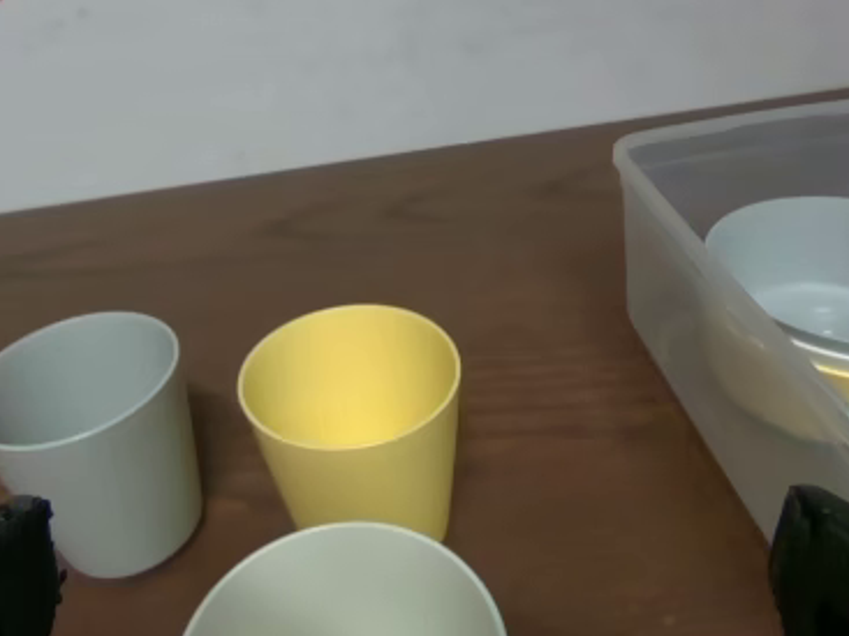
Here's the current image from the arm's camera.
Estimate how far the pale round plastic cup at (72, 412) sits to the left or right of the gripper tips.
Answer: 13.3 cm to the left to line up with the pale round plastic cup at (72, 412).
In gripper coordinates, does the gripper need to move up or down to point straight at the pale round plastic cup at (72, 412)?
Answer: In the gripper's frame, pointing straight at the pale round plastic cup at (72, 412) requires the gripper to move down.
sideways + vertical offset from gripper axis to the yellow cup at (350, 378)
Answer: In the tool frame, pointing the fingers straight at the yellow cup at (350, 378) calls for a shift of 1.9 cm to the left and 10.0 cm down.
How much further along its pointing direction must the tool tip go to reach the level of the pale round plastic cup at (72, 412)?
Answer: 17.8 cm ahead.
